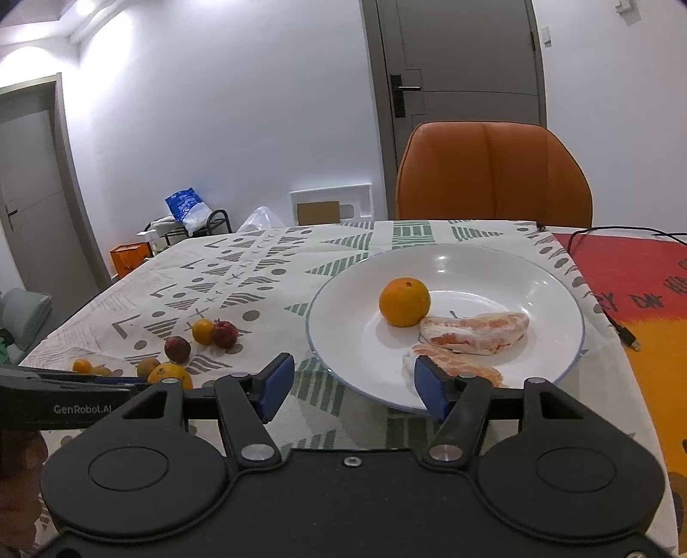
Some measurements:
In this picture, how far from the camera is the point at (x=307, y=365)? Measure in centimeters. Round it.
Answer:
Around 24 centimeters.
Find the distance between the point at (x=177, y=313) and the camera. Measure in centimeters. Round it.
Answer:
About 32 centimeters.
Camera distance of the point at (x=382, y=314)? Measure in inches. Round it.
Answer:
Maybe 10 inches.
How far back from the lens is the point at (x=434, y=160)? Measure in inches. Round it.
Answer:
The point at (x=434, y=160) sits about 26 inches away.
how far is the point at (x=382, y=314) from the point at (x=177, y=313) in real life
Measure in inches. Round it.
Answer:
My estimate is 9 inches.
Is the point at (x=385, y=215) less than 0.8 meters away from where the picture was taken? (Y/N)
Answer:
N
